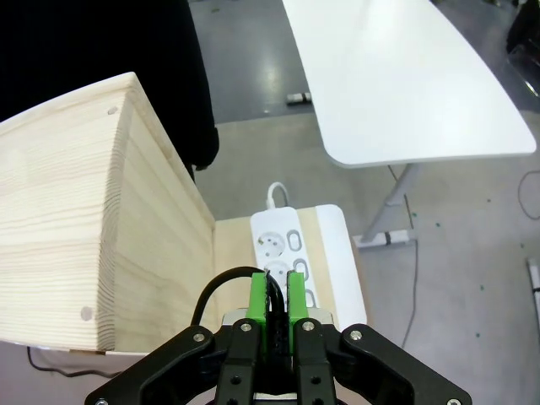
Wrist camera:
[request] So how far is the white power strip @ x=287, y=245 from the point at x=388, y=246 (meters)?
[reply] 1.15 meters
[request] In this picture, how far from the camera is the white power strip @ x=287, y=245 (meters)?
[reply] 0.41 meters
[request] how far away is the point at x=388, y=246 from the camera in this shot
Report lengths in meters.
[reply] 1.41 meters
